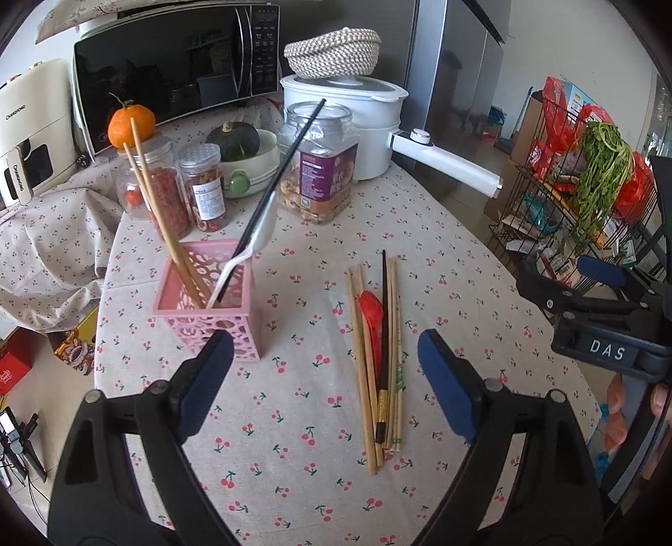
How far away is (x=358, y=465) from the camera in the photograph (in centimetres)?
17.3

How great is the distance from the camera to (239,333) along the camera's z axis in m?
0.192

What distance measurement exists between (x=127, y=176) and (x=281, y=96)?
0.513 metres

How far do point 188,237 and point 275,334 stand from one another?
0.678 feet

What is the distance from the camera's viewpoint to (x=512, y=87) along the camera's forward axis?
151.1 cm

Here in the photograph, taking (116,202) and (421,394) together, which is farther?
(116,202)

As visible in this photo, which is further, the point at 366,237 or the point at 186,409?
the point at 366,237

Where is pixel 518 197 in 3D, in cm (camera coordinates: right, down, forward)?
(49.2, -16.9, 50.6)

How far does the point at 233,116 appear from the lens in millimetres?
529

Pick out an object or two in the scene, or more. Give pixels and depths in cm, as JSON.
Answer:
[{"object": "bowl", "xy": [262, 166], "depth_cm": 38.0}, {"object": "red spoon", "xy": [372, 309], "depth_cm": 27.9}, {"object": "white electric pot", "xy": [376, 142], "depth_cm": 39.8}, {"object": "pink perforated holder", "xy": [209, 301], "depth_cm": 19.8}, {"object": "white spoon", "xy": [261, 234], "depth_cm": 18.4}, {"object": "cherry-print tablecloth", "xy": [303, 399], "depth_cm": 21.7}]

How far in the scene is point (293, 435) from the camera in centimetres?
19.2

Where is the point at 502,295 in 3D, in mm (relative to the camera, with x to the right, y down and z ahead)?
(255, 46, 305)

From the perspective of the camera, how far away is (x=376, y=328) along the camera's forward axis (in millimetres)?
267

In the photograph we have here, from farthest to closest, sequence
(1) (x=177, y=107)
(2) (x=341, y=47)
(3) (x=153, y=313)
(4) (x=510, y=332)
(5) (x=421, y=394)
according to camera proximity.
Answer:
(1) (x=177, y=107) > (2) (x=341, y=47) > (4) (x=510, y=332) > (5) (x=421, y=394) > (3) (x=153, y=313)

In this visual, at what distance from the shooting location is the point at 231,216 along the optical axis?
38.3 cm

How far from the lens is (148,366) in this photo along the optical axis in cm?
21.6

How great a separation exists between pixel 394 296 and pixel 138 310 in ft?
1.034

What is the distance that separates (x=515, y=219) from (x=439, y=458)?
0.586 m
